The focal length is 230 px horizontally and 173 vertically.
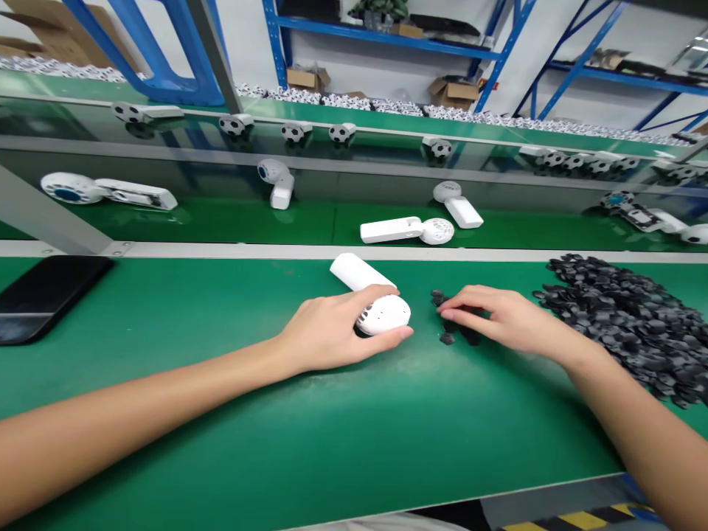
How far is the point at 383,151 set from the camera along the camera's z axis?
814mm

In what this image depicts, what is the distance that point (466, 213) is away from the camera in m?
0.452

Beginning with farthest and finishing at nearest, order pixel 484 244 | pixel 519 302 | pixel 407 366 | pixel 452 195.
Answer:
pixel 452 195 → pixel 484 244 → pixel 407 366 → pixel 519 302

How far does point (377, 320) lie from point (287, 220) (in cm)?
38.8

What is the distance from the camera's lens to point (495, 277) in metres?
0.370

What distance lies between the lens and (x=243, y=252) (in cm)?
37.5

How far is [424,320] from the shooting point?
12.25 inches

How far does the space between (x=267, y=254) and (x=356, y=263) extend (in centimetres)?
14.7

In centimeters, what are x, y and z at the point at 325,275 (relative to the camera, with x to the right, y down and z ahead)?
(-4.2, 2.1, 36.0)

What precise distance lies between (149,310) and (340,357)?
26.9 cm

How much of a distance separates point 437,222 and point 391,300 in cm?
23.3

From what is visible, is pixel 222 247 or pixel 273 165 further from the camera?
pixel 273 165

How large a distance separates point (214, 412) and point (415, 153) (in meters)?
0.999

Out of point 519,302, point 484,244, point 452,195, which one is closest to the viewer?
point 519,302

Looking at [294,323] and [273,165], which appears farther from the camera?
[273,165]

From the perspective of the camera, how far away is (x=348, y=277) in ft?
1.066

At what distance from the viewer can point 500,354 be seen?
11.09 inches

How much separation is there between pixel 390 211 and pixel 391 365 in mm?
432

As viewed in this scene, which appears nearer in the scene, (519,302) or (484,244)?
(519,302)

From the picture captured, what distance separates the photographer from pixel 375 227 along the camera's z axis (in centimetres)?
40.8

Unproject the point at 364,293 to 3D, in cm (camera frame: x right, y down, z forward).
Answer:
(1.3, 3.9, 24.1)

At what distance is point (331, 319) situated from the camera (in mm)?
234

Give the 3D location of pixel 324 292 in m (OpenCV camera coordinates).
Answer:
(-0.042, 0.055, 0.350)
